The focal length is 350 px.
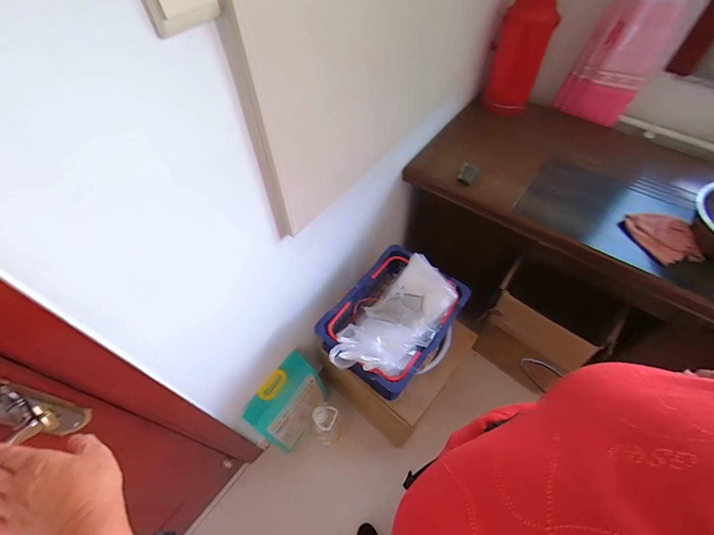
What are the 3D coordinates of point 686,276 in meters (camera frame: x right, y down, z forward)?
(0.808, 0.022, 0.853)

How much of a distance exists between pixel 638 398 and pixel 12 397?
0.690 metres

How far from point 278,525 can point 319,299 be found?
0.789 meters

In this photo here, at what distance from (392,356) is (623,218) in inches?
27.68

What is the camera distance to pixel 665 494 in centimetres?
18.1

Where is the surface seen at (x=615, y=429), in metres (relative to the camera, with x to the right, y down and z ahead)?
(0.179, 0.112, 0.241)

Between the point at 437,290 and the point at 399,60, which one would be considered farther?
the point at 399,60

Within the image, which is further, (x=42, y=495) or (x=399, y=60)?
(x=399, y=60)

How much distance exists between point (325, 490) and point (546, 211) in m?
1.165

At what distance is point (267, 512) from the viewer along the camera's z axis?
120.5cm

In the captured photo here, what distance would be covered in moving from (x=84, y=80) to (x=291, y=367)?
87.4 cm

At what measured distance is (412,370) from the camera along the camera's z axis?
2.767ft

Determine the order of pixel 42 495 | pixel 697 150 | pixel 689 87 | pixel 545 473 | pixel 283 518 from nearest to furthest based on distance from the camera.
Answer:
pixel 545 473, pixel 42 495, pixel 689 87, pixel 697 150, pixel 283 518

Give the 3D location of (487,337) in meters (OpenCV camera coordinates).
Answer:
(0.479, 0.260, 1.285)

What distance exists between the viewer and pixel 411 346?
0.870 meters

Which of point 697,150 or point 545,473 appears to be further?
point 697,150

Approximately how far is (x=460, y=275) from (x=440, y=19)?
2.774 ft

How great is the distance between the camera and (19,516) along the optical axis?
338 mm

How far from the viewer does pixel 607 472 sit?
0.694ft

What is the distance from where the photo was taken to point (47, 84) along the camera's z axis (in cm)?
71.4

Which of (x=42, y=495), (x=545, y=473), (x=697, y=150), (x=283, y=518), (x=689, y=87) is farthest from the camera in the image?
(x=283, y=518)

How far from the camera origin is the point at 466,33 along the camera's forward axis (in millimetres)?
1112

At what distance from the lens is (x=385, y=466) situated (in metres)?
1.270
